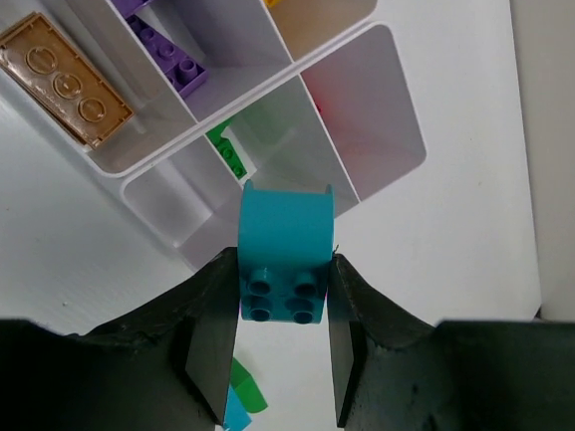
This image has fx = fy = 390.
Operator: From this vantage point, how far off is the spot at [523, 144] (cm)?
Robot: About 63.6 centimetres.
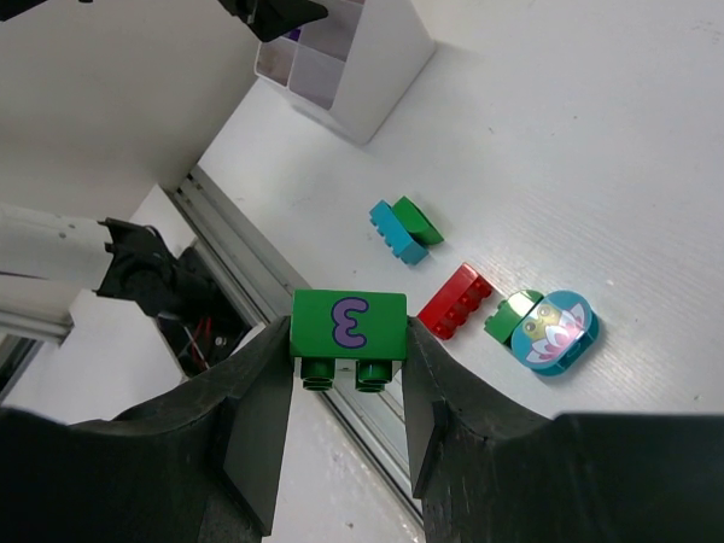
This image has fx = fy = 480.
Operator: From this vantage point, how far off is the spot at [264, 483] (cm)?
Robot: About 10.4 centimetres.
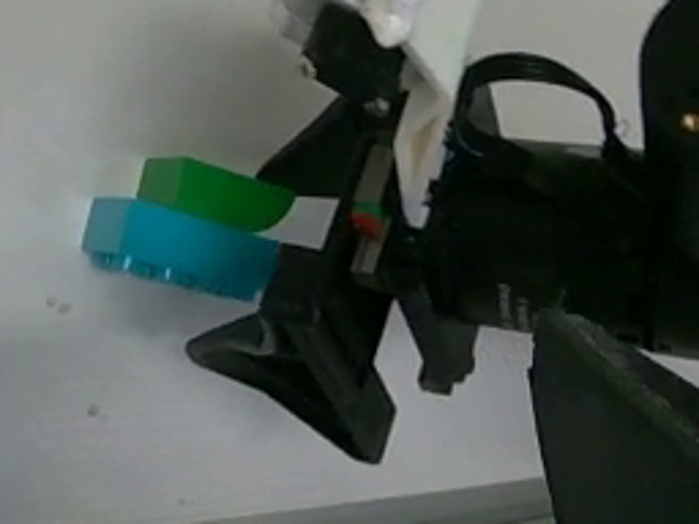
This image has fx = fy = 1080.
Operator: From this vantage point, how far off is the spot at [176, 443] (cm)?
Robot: About 40.3 centimetres.
